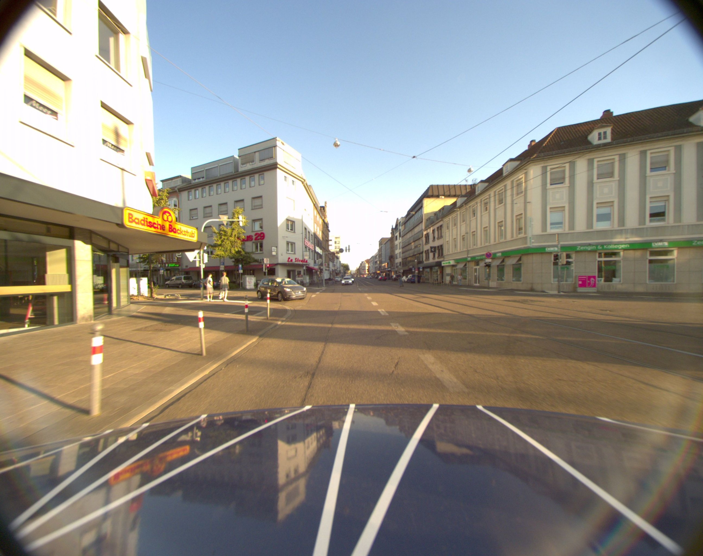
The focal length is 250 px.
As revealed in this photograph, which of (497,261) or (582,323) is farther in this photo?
(497,261)

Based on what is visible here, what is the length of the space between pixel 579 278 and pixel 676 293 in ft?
18.0

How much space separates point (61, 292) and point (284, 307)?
782 centimetres

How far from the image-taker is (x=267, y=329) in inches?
302

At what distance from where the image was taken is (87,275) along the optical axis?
7.01 m

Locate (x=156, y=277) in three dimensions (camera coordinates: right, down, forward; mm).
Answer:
(-35130, -647, 44058)

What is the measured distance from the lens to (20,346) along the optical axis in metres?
5.23

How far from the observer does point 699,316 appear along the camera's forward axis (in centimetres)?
864

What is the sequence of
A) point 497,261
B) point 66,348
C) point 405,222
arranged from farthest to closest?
point 405,222 → point 497,261 → point 66,348

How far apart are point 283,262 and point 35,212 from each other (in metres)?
28.9

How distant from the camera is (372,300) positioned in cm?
1480

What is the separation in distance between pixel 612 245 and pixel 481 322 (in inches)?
762

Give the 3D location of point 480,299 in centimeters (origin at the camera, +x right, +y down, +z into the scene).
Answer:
(751, 111, 1455)

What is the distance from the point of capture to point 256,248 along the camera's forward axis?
116 ft

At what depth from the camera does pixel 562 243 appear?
20.4m

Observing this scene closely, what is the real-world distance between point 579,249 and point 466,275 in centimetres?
1607

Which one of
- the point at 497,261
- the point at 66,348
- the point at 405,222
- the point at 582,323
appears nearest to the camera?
the point at 66,348

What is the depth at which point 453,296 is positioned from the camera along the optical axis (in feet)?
54.1

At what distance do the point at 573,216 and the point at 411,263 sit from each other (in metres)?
38.1

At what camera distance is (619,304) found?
1184 cm

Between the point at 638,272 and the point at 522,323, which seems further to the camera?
the point at 638,272

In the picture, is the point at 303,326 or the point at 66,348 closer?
the point at 66,348

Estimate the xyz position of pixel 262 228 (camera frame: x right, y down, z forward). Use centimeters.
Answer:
(-1351, -774, 3690)
